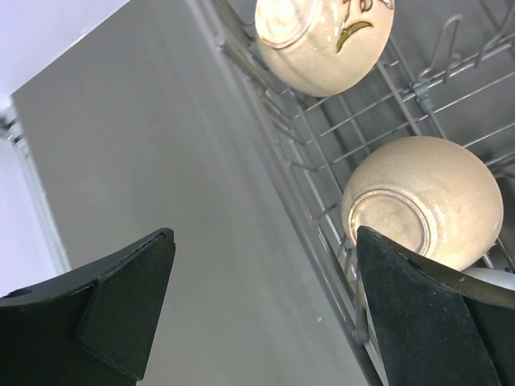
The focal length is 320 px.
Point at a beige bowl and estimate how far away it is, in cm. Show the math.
Pixel: (320, 44)
Opposite edges: (259, 48), (383, 48)
Span in pixels = 383 - 259 = 124 px
Real span ~ 9.9 cm
Distance = focal length * real span / span in pixels = 320 * 9.9 / 124 = 25.5 cm
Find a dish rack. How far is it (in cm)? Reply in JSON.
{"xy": [447, 90], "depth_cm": 30.2}
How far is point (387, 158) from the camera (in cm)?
21.2
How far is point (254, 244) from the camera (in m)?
0.369
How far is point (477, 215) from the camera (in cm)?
21.2
